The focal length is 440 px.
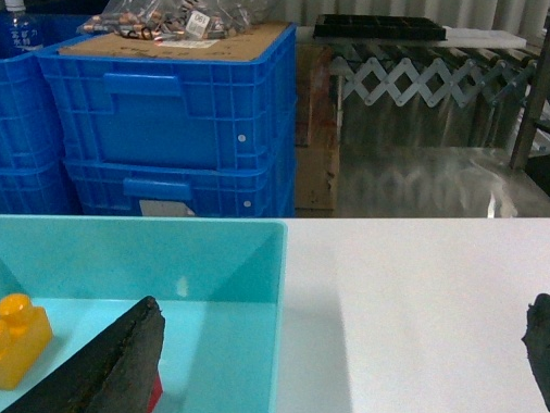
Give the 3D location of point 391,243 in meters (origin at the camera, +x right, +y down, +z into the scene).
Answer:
(0.153, 0.050, 0.567)

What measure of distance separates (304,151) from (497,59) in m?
0.874

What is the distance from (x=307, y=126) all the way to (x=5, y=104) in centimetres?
62.0

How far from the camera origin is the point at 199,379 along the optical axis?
0.386m

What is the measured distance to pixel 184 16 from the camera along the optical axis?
77.6cm

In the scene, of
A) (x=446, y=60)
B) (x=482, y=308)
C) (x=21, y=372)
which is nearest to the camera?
(x=21, y=372)

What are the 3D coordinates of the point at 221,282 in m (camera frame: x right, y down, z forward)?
(-0.055, 0.078, 0.454)

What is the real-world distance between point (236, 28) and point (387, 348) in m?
0.637

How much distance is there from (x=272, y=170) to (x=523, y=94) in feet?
3.975

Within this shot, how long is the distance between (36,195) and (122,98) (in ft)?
0.681

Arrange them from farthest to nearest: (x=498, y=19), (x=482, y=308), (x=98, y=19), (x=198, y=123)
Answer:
(x=498, y=19), (x=98, y=19), (x=198, y=123), (x=482, y=308)

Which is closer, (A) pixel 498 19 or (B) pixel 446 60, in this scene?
(B) pixel 446 60

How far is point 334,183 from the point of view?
3.648 feet

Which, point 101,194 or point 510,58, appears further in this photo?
point 510,58

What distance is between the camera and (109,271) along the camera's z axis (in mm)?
458

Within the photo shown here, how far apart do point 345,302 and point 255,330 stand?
0.342ft

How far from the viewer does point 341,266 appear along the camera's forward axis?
52.6cm

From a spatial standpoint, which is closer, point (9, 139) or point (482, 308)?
point (482, 308)

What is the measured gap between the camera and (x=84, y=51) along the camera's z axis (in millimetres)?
658

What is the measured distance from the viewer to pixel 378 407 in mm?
365

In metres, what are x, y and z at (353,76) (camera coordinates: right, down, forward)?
(0.263, -0.435, 1.444)

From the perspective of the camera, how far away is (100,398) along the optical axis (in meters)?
0.075

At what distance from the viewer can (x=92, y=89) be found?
62.3cm
